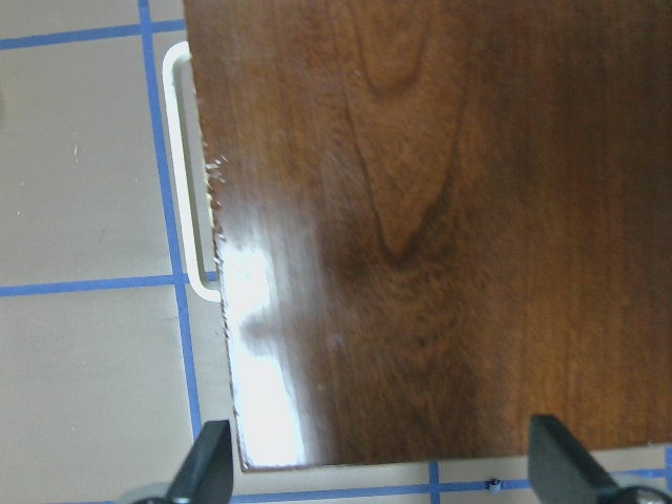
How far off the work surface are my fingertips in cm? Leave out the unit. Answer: 11.8
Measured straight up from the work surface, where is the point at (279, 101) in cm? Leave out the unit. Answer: 0.0
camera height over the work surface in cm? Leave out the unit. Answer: 26.8
